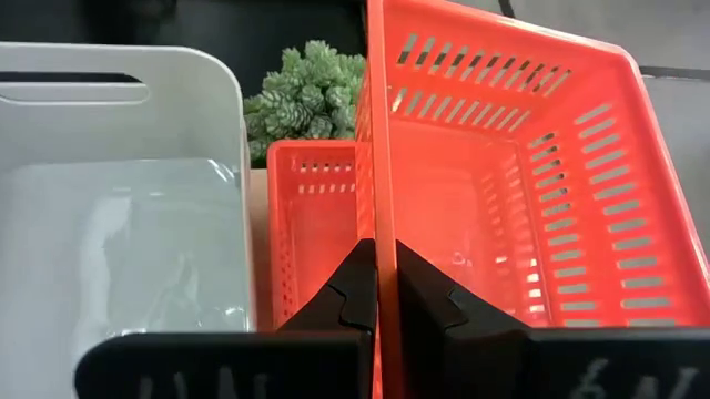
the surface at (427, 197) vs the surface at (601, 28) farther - the surface at (601, 28)
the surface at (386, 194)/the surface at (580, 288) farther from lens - the surface at (580, 288)
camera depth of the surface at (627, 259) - 171 mm
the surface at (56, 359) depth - 207 mm
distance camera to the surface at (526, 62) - 183 mm
